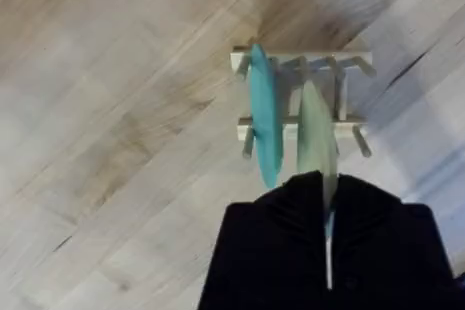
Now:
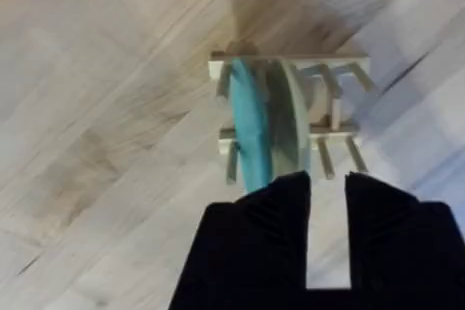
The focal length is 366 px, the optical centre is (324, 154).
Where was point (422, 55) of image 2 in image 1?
[422, 52]
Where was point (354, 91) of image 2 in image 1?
[360, 84]
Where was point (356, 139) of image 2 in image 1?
[362, 129]
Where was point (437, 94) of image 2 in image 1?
[438, 89]
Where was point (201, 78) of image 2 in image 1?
[225, 69]
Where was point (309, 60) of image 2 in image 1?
[319, 53]
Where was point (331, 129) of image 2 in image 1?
[339, 119]
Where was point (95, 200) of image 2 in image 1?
[127, 180]
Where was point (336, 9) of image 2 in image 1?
[344, 9]
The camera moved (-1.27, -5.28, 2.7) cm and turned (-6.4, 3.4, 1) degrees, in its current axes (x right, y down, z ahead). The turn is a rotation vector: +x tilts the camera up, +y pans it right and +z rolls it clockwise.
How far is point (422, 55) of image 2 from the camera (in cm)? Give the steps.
Same point in image 1: (422, 52)
Lens distortion: small
Corrected for the turn = (422, 52) rotated by (6.4, -3.4, -1) degrees = (400, 7)
Parallax in y = 7 − 55 = -48 px
Pixels from centre = 7 − 154 = -147 px
Depth = (focal length × move down − pixels from centre × move ahead) ÷ parallax = (366 × (-5.28) − (-147) × 2.7) ÷ (-48) = (-1932.48 − (-396.9)) ÷ (-48) = -1535.58 ÷ (-48) = 32.0 cm
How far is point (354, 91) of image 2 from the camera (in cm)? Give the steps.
Same point in image 1: (360, 84)
Lens distortion: small
Corrected for the turn = (360, 84) rotated by (6.4, -3.4, -1) degrees = (337, 40)
Parallax in y = 40 − 91 = -51 px
Pixels from centre = 40 − 154 = -114 px
Depth = (focal length × move down − pixels from centre × move ahead) ÷ parallax = (366 × (-5.28) − (-114) × 2.7) ÷ (-51) = (-1932.48 − (-307.8)) ÷ (-51) = -1624.68 ÷ (-51) = 31.9 cm
